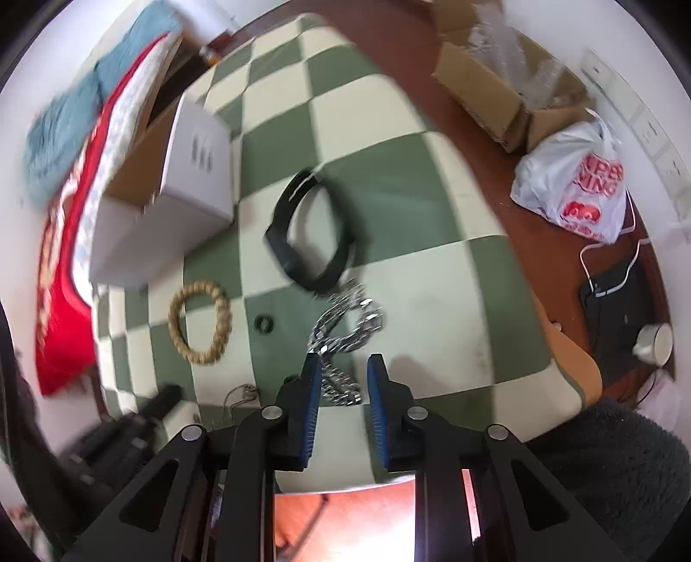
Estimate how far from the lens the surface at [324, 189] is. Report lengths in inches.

The range from the camera to the surface at [324, 189] is 6.5 in.

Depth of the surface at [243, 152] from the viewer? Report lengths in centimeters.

The depth of the surface at [243, 152] is 20.0 cm.

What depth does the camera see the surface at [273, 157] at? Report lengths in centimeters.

The depth of the surface at [273, 157] is 18.6 cm.

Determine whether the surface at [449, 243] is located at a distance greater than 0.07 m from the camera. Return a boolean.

true

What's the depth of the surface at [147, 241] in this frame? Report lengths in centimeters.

From the lens, the surface at [147, 241] is about 16.7 cm away.

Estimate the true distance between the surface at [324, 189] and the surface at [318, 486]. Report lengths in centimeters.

The real-world distance between the surface at [324, 189] and the surface at [318, 486] is approximately 19.9 cm.

